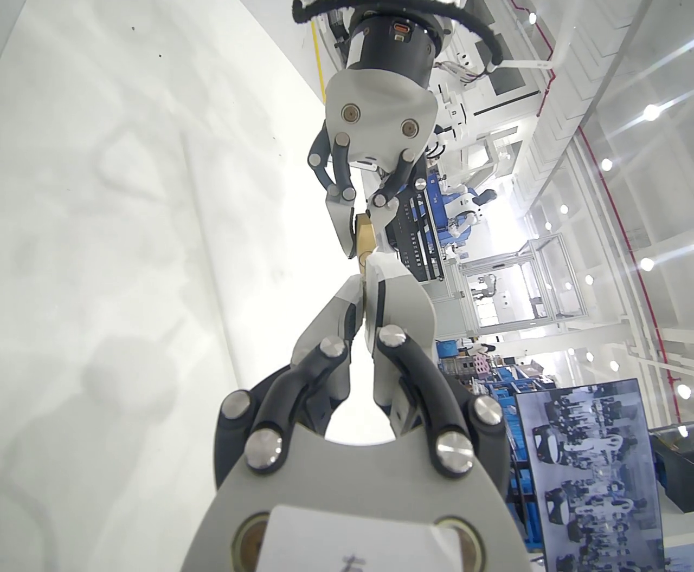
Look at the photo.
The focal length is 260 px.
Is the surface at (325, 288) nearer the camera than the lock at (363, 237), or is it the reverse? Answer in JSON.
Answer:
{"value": "lock at (363, 237)"}
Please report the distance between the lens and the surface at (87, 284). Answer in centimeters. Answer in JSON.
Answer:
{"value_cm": 14.0}
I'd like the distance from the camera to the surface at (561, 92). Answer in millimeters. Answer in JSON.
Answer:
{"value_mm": 4299}
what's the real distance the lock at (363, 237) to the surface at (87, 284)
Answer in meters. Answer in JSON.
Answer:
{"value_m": 0.172}
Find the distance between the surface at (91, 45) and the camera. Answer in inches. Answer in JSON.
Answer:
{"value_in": 6.3}
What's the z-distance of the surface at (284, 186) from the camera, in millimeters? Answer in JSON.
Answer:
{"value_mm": 349}
